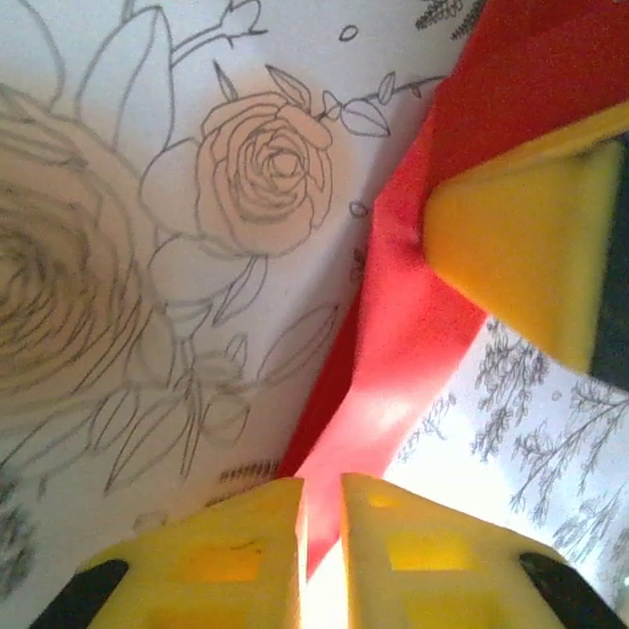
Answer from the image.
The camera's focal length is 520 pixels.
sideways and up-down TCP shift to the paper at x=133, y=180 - 2.7 cm left; 5.7 cm up.
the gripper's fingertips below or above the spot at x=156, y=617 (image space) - Above.
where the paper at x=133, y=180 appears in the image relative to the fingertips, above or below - Above.
